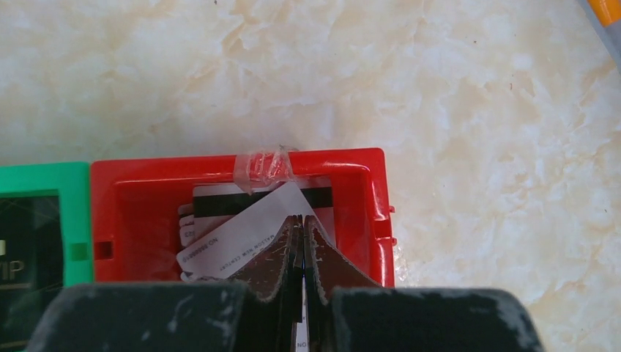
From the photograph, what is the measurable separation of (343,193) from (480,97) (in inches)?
5.30

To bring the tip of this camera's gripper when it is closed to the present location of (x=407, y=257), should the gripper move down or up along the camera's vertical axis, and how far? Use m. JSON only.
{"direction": "down", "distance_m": 0.033}

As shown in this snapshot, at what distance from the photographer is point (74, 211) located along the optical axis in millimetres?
119

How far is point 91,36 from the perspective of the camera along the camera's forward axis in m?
0.198

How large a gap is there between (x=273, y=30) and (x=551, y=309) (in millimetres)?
279

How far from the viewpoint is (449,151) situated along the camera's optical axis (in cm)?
22.1

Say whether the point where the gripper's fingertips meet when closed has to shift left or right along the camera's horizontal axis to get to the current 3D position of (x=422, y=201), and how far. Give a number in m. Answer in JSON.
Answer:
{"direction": "right", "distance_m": 0.081}

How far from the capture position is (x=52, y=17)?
196 millimetres

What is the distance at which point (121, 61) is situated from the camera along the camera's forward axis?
19.9cm

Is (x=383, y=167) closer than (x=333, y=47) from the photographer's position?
Yes

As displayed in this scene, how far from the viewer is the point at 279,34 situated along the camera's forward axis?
0.211 meters

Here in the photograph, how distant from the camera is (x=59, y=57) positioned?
195 mm

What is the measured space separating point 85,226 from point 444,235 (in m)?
0.206

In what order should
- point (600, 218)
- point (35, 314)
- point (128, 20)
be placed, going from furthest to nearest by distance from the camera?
point (600, 218), point (128, 20), point (35, 314)

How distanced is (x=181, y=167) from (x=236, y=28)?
126 mm

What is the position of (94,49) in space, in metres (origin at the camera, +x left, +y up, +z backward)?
(0.137, 0.081, -0.198)

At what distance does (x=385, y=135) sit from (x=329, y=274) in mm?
154

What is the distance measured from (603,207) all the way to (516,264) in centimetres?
8.3

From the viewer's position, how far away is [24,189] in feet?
0.388

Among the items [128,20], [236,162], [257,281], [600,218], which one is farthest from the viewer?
[600,218]

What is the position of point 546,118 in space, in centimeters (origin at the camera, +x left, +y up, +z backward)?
(-17.4, 4.4, -23.1)

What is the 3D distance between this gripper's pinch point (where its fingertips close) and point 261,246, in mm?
54

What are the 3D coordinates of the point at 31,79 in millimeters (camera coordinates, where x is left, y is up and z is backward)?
(172, 61, -193)

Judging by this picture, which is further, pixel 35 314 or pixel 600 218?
pixel 600 218

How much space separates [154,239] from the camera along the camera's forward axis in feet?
0.523

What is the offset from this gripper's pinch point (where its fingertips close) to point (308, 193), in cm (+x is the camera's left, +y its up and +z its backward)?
(-0.3, 1.1, -5.1)

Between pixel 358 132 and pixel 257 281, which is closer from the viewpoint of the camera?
pixel 257 281
